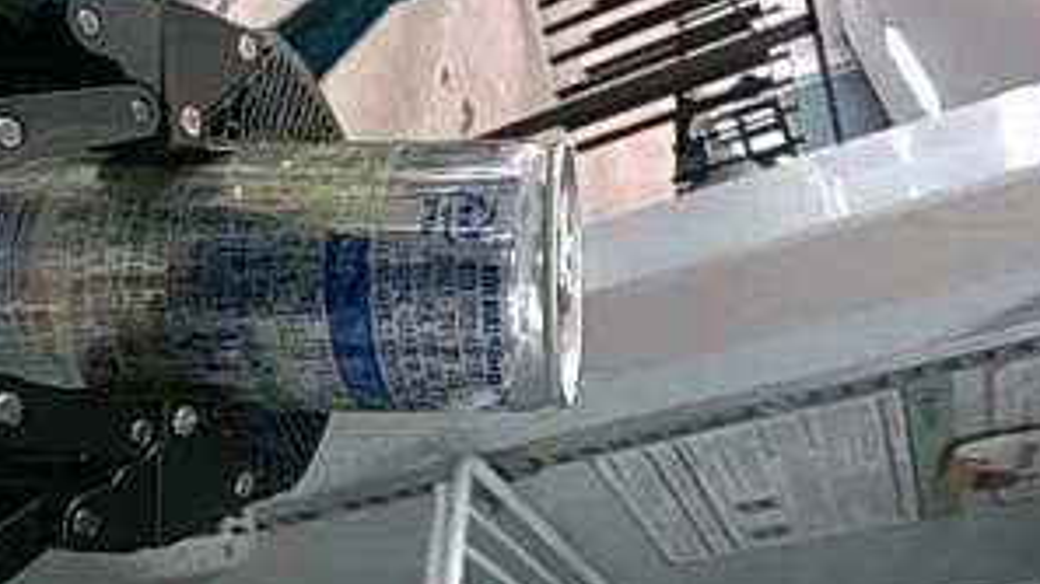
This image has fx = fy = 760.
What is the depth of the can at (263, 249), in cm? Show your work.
True span ≈ 4.9 cm
Opposite edges: (262, 145), (265, 407)
Span in the image = √((265 - 262)² + (407 - 145)²) = 262 px
Depth = focal length · true span / span in the image = 760 · 4.9 / 262 = 14.2 cm
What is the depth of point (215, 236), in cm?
13.3
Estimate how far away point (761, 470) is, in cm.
36.6
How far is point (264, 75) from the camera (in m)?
0.15
